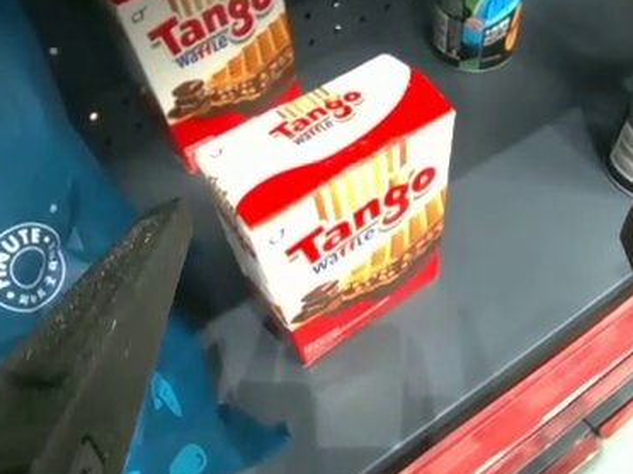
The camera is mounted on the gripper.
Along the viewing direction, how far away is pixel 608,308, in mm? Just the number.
325
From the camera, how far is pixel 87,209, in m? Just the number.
0.247
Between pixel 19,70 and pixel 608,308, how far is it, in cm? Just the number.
31.7
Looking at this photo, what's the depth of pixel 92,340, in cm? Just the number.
8.8
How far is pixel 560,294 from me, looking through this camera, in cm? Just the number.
33.0
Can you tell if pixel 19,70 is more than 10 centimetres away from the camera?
Yes
